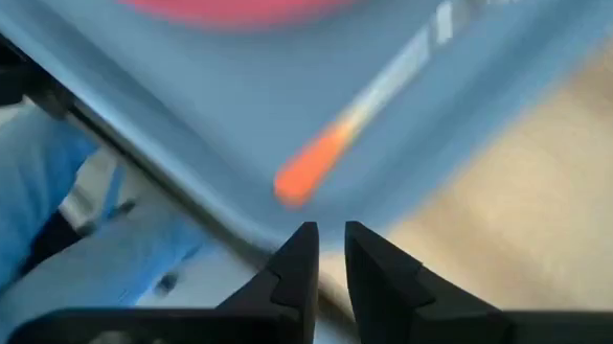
Prompt: Which sits in front relative to the camera, point (410,55) or point (308,197)?
Response: Point (410,55)

Prompt: what's the real distance point (386,327) to point (371,225)
Answer in centimetres.
Response: Approx. 12.8 cm

Prompt: i need the depth for point (386,327)
Answer in centimetres.
Response: Approx. 7.0 cm

Prompt: From where this photo was taken, how far away is point (62,99) in centimetres?
Response: Approx. 20.2 cm

Prompt: How far does the camera sit from point (593,289) in centimetres?
Response: Approx. 18.8 cm

Prompt: What's the camera depth reading for point (371,225) in centimetres?
Response: Approx. 19.6 cm

Prompt: How far into the scene is point (528,184), counting from the camera in centimetres?
Response: Approx. 17.6 cm

